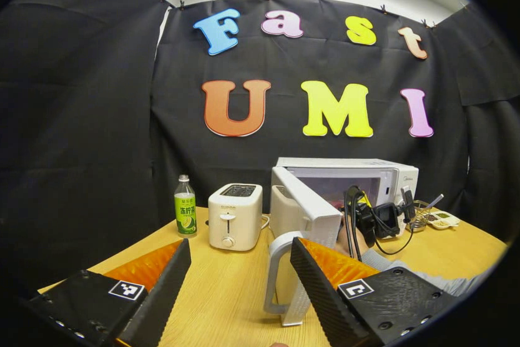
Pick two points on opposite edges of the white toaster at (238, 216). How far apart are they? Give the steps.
Physical span ≈ 12.7 cm
Opposite edges: (208, 216), (261, 216)
Span in the image = 261 − 208 = 53 px
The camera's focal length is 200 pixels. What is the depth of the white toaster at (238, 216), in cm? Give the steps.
Depth = focal length × physical span / span in the image = 200 × 12.7 / 53 = 47.9 cm
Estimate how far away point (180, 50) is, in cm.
91.4
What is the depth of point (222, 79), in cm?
90.6
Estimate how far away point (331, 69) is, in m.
0.849
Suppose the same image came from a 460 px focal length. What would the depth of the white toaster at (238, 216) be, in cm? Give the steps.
Depth = focal length × physical span / span in the image = 460 × 12.7 / 53 = 110.2 cm
